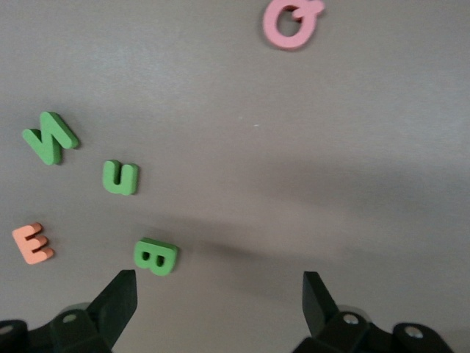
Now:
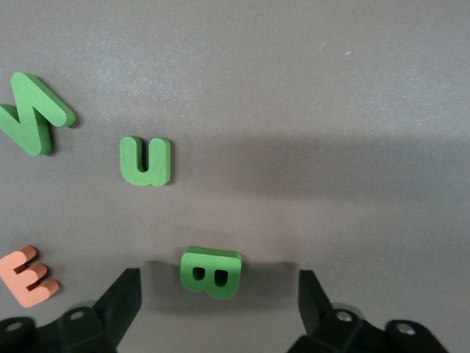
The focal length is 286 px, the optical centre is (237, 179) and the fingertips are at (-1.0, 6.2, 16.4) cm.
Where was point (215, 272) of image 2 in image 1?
[156, 257]
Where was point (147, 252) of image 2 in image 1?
[115, 237]
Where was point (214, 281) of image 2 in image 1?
[155, 262]
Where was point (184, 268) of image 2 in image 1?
[136, 251]
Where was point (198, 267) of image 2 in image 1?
[146, 251]
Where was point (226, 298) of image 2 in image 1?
[163, 274]
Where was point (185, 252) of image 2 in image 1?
[138, 240]
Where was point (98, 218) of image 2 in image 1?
[85, 210]
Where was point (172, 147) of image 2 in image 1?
[139, 170]
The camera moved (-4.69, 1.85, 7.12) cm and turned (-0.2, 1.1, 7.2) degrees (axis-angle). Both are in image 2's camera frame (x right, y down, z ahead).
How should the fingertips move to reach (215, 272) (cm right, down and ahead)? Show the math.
In image 1: (156, 257)
Lens distortion: small
Without the rotation = (156, 257) rotated by (0.2, -1.1, -7.2) degrees = (161, 266)
Disparity in x = 161 - 215 = -54 px
Pixels from centre = 161 - 237 = -76 px
Depth = (focal length × move right - pixels from centre × move ahead) / disparity = (286 × (-4.69) - (-76) × 7.12) / (-54) = (-1341.34 - (-541.12)) / (-54) = -800.22 / (-54) = 14.8 cm
Right of the camera = (x - centre x) × depth / focal length = (215 - 237) × 14.8 / 286 = -1.1 cm
Down from the camera = (y - centre y) × depth / focal length = (272 - 179) × 14.8 / 286 = 4.8 cm
From the fingertips = (right, down, depth) - fingertips = (-1.1, 4.8, 14.8) - (-1.0, 6.2, 16.4) = (-0.1, -1.4, -1.6) cm
Between the fingers? maybe
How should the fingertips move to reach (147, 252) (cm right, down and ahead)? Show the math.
In image 1: (115, 237)
Lens distortion: small
Without the rotation = (115, 237) rotated by (0.2, -1.1, -7.2) degrees = (117, 252)
Disparity in x = 117 - 147 = -30 px
Pixels from centre = 117 - 237 = -120 px
Depth = (focal length × move right - pixels from centre × move ahead) / disparity = (286 × (-4.69) - (-120) × 7.12) / (-30) = (-1341.34 - (-854.4)) / (-30) = -486.94 / (-30) = 16.2 cm
Right of the camera = (x - centre x) × depth / focal length = (147 - 237) × 16.2 / 286 = -5.1 cm
Down from the camera = (y - centre y) × depth / focal length = (252 - 179) × 16.2 / 286 = 4.1 cm
From the fingertips = (right, down, depth) - fingertips = (-5.1, 4.1, 16.2) - (-1.0, 6.2, 16.4) = (-4.1, -2.1, -0.2) cm
Between the fingers? no
